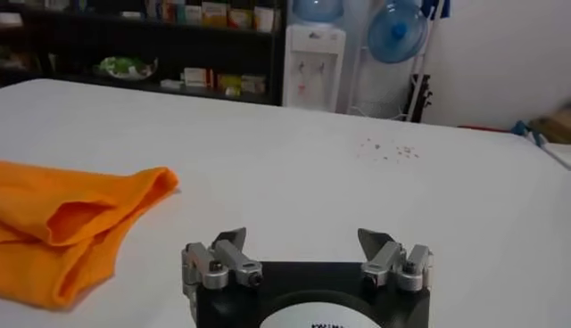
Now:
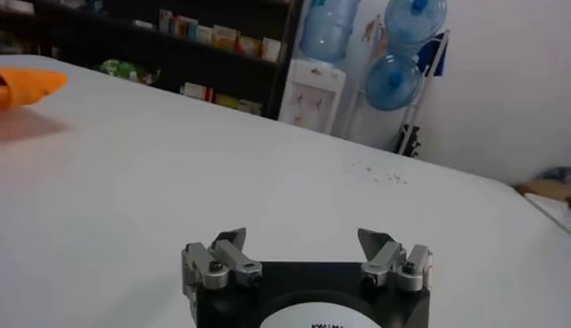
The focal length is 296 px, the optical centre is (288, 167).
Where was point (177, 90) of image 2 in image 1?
[178, 77]
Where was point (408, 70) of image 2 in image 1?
[411, 17]
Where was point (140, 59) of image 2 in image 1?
[136, 51]
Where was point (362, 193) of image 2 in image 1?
[372, 177]
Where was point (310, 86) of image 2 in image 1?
[310, 52]
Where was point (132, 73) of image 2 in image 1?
[131, 68]
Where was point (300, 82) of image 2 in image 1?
[299, 50]
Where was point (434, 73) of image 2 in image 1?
[441, 15]
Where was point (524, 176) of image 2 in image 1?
[544, 110]
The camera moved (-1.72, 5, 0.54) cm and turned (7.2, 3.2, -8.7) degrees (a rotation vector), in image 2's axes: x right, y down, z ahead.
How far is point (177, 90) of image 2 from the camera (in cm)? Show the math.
In image 1: (178, 77)
Lens distortion: small
Corrected for the turn = (178, 77) rotated by (-7.2, -3.2, 8.7) degrees = (175, 98)
Parallax in y = 98 - 90 = 8 px, too small to triangulate
Depth ≈ 197.5 cm
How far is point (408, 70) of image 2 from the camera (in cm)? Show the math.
In image 1: (411, 17)
Lens distortion: small
Corrected for the turn = (411, 17) rotated by (-7.2, -3.2, 8.7) degrees = (404, 81)
Parallax in y = 81 - 70 = 11 px
Pixels from centre = 81 - 167 = -86 px
Depth = (focal length × move down - pixels from centre × move ahead) / parallax = (296 × 5 - (-86) × 0.54) / 11 = (1480 - (-46.44)) / 11 = 1526.44 / 11 = 138.8 cm
